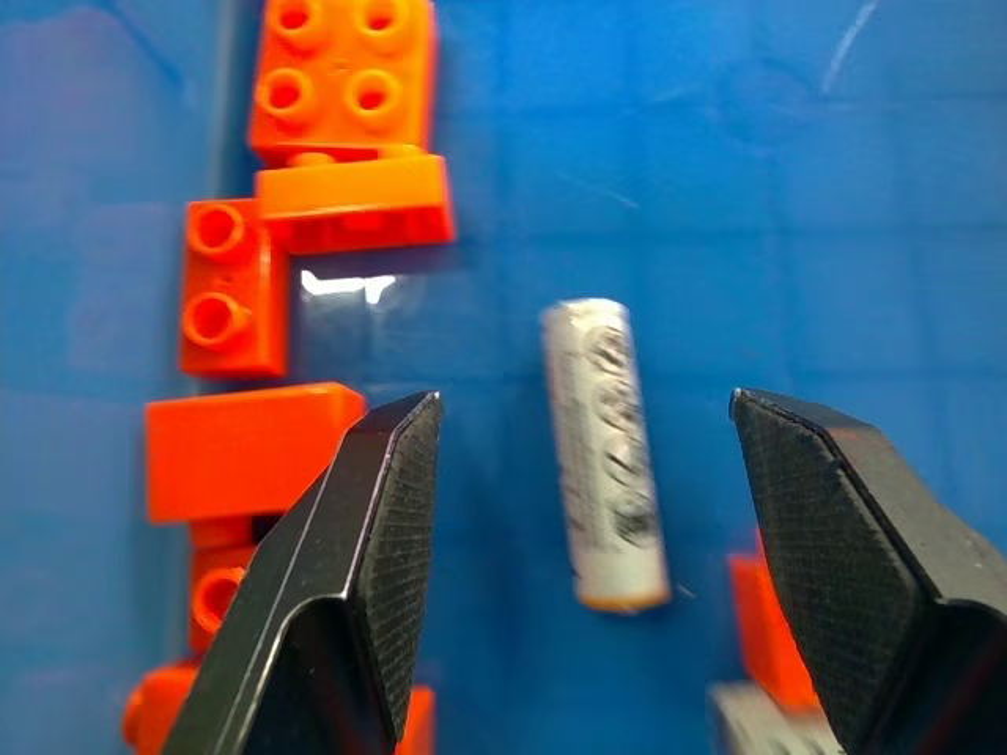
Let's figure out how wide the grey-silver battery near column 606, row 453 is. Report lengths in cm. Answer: 1.6 cm wide.
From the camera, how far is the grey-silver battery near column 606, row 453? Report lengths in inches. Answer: The grey-silver battery near column 606, row 453 sits about 4.2 in away.
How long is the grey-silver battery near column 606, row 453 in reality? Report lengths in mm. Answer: Maybe 54 mm.
